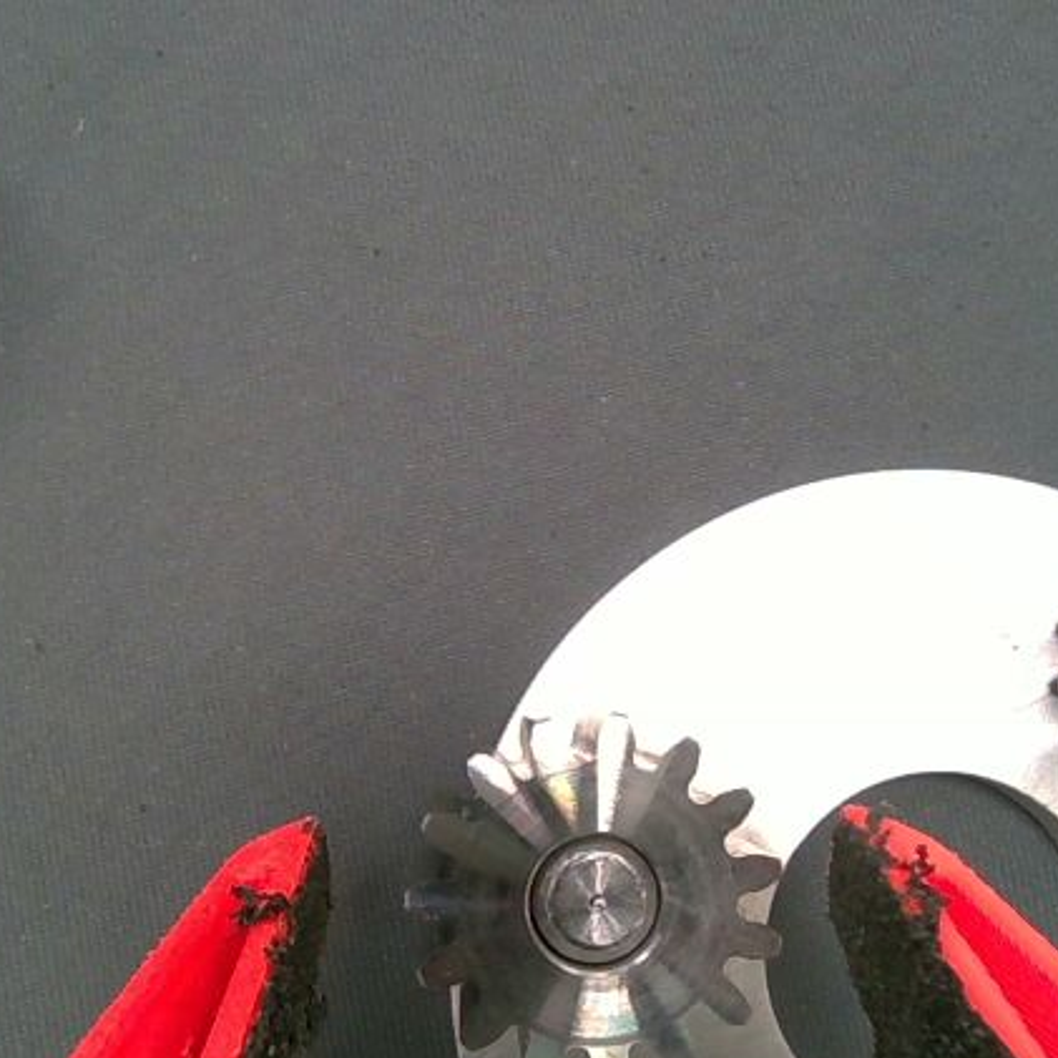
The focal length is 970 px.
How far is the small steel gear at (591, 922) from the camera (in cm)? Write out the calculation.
Real size ~ 3.6 cm
Edges: (587, 1053), (598, 719)
Size in pixels = sqrt((598 - 587)**2 + (1053 - 719)**2) = 334 px
Depth = focal length * real size / size in pixels = 970 * 3.6 / 334 = 10.5 cm
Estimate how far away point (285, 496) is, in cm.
14.8
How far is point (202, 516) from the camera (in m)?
0.147
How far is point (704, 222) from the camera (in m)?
0.155
